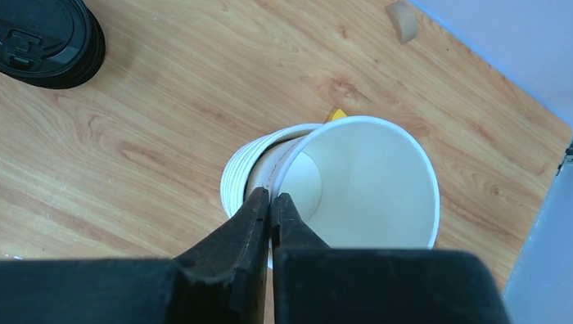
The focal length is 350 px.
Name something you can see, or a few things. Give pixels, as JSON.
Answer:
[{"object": "top cup", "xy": [367, 181]}]

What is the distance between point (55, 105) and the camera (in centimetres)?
36.1

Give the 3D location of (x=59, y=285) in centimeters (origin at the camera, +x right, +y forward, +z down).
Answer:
(-2.1, 3.3, 1.2)

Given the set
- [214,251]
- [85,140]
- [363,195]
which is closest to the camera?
[214,251]

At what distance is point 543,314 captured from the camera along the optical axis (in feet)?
1.644

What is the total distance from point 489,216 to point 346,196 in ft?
1.308

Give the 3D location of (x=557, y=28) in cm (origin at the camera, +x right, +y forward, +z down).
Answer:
(30.6, 38.9, -15.1)

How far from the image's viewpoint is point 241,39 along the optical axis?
40.8cm

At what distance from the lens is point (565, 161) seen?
57.5cm

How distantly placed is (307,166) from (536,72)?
434mm

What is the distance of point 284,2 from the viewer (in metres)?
0.419

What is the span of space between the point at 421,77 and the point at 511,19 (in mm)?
118

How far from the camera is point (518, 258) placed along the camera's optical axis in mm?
550

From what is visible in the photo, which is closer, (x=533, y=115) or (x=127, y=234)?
(x=127, y=234)

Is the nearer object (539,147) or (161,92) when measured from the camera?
(161,92)

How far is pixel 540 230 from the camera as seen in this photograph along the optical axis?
565mm

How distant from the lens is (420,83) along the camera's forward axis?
47.2 cm

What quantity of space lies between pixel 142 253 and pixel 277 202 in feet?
1.046
